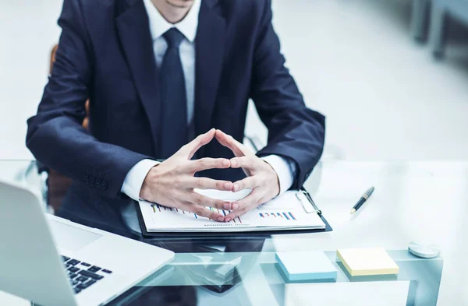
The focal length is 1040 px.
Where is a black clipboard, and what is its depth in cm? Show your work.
Location: (236, 233)
Edge pixels: (143, 233), (328, 223)
Span in the image = sqrt((328 - 143)^2 + (233 - 223)^2) = 185 px
True span: about 29.9 cm
Distance = focal length * true span / span in the image = 1040 * 29.9 / 185 = 168.1 cm
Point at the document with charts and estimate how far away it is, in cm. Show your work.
Location: (249, 221)
Edge pixels: (143, 218), (318, 215)
Span in the image = sqrt((318 - 143)^2 + (218 - 215)^2) = 175 px
True span: about 28.7 cm
Distance = focal length * true span / span in the image = 1040 * 28.7 / 175 = 170.6 cm
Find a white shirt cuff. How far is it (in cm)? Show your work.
Location: (136, 178)
Edge pixels: (126, 194), (149, 160)
Span in the image = sqrt((149 - 126)^2 + (194 - 160)^2) = 41 px
True span: about 7.1 cm
Distance = focal length * true span / span in the image = 1040 * 7.1 / 41 = 180.1 cm
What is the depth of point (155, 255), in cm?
158.0
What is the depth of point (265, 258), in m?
1.602
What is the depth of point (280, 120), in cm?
209.8
